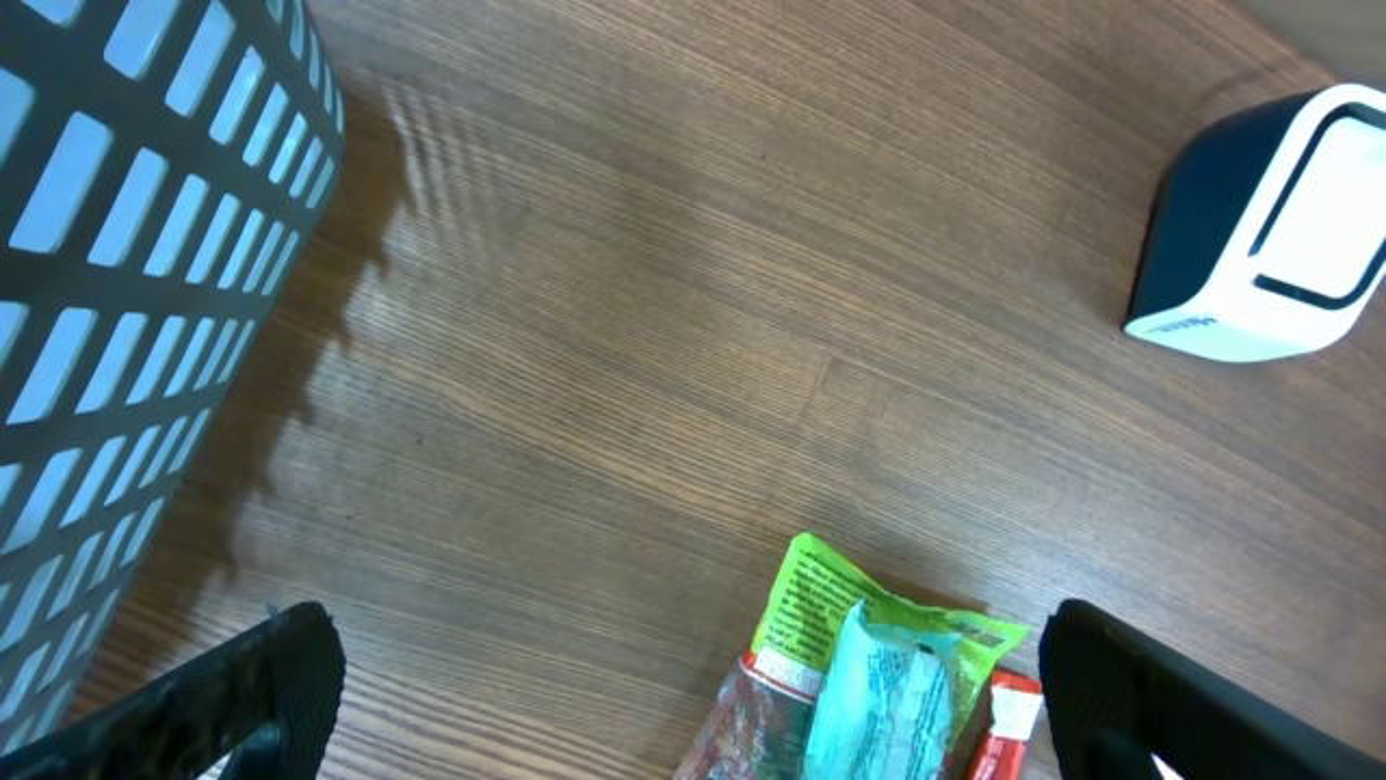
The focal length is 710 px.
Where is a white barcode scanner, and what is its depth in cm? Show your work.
Location: (1263, 261)
Edges: (1238, 361), (1303, 96)
Span in pixels = sqrt((1303 - 1238)**2 + (361 - 96)**2) = 273 px
True span ~ 13.2 cm
Depth = focal length * true span / span in pixels = 710 * 13.2 / 273 = 34.3 cm
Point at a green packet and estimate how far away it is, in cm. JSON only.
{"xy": [819, 583], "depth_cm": 33.6}
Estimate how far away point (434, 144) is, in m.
0.316
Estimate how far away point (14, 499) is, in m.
0.173
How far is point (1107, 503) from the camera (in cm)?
39.1
